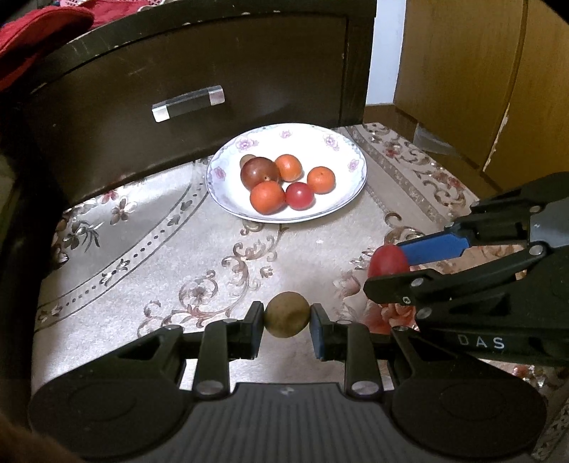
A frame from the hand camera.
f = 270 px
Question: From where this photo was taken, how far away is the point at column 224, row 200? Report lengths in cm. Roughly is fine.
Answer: 26 cm.

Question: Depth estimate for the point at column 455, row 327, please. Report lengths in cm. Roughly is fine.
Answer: I'd estimate 8 cm.

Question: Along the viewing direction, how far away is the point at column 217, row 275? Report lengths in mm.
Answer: I'd estimate 238 mm.

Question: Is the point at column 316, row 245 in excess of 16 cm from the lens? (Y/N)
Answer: Y

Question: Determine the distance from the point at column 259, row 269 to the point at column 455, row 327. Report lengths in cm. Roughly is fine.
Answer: ~18 cm

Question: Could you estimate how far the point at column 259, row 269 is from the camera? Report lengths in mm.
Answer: It's about 241 mm away.

